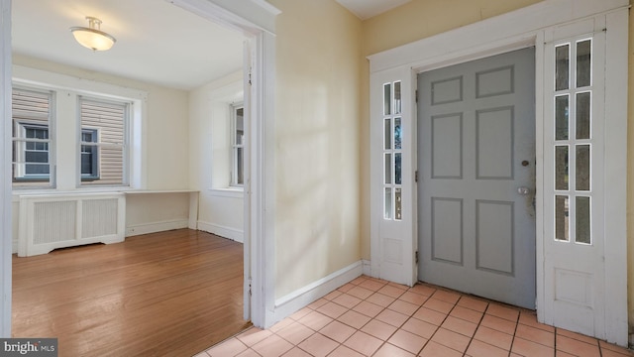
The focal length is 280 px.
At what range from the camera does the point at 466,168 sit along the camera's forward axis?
2574 millimetres

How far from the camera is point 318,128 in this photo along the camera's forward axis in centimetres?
260

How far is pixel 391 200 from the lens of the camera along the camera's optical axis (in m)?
2.92

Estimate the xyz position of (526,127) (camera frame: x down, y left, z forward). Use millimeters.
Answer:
(-417, -1713, 2279)

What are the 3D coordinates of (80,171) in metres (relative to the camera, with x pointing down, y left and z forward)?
(-0.12, 3.89, 4.59)

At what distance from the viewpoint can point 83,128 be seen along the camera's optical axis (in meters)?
4.62

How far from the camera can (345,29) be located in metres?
2.91

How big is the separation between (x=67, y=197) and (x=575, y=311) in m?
5.92

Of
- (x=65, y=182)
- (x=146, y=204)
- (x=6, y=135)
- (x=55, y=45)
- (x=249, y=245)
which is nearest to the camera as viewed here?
(x=6, y=135)

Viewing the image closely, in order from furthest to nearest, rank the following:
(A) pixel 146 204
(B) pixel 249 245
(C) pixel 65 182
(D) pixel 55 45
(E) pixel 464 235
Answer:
(A) pixel 146 204
(C) pixel 65 182
(D) pixel 55 45
(E) pixel 464 235
(B) pixel 249 245

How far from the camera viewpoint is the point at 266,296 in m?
2.11

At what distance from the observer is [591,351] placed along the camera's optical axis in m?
1.80

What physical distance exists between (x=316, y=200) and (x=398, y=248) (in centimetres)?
103

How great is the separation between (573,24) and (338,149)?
1.99 m

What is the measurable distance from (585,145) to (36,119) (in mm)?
6531

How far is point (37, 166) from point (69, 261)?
174 centimetres

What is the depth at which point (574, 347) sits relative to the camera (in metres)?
1.84

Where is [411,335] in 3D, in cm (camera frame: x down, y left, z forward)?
(111, -67, 198)

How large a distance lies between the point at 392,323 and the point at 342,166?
1.49 m

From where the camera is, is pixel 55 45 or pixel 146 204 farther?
pixel 146 204

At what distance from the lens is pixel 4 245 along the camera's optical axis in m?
1.13

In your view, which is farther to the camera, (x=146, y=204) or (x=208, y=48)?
(x=146, y=204)

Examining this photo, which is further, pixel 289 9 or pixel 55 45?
pixel 55 45
